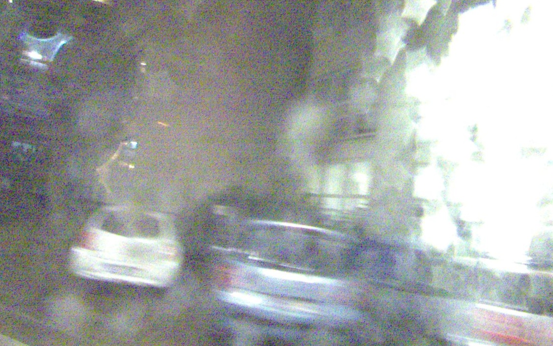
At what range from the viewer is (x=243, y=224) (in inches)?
611

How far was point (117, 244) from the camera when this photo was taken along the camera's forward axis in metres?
8.26

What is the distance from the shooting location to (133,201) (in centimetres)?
2066

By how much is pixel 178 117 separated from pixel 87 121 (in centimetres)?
1860

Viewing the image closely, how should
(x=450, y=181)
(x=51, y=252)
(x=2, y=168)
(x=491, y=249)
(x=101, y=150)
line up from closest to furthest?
1. (x=51, y=252)
2. (x=491, y=249)
3. (x=450, y=181)
4. (x=101, y=150)
5. (x=2, y=168)

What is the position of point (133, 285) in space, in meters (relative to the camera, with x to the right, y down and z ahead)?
(-2.37, 1.80, 8.13)

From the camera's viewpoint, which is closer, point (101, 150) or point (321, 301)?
point (321, 301)

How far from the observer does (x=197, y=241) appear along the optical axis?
1502 centimetres

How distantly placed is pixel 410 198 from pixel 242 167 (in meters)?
8.28

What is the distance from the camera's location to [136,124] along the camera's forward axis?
21.2m

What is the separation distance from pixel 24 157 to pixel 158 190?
48614 mm

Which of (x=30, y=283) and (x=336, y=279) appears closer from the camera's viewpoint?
(x=336, y=279)

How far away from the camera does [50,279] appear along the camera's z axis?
28.0 ft

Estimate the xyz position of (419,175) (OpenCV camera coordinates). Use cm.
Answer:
(552, 7, 1836)

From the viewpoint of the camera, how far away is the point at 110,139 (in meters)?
27.1

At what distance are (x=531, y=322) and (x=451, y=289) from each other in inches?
48.1

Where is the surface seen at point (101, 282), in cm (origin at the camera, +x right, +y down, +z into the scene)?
(-284, 172, 807)

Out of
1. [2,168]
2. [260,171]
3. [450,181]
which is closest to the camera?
[450,181]

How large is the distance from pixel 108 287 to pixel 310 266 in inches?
171

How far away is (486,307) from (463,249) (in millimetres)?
6845

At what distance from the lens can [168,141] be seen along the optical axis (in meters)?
21.4

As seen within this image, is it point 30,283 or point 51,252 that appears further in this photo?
point 51,252

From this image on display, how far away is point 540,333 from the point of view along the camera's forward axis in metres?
4.02
